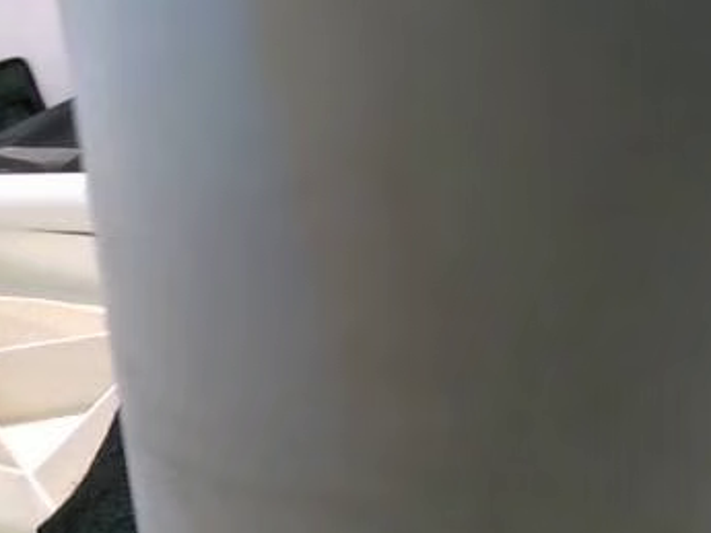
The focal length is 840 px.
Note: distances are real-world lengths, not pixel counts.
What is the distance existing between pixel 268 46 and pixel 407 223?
0.013 meters

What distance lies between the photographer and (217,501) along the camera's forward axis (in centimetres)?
6.0

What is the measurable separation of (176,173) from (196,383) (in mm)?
15

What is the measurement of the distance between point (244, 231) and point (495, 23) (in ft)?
0.063

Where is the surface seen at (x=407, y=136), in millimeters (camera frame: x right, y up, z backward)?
(3, 7, -49)

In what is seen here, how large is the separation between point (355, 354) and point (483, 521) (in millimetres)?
15

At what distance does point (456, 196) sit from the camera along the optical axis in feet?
0.163

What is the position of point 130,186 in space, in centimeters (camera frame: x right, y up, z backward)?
(-1.5, 0.5, -5.6)

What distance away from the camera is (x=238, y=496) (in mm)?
59

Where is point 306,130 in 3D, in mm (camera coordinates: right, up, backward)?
(-3, 8, -50)

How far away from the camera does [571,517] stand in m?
0.056

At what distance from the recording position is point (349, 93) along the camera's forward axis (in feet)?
0.159

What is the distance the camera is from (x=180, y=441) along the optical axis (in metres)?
0.061

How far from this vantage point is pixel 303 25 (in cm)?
4.8

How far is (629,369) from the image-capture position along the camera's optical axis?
0.173ft

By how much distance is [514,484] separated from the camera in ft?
0.181
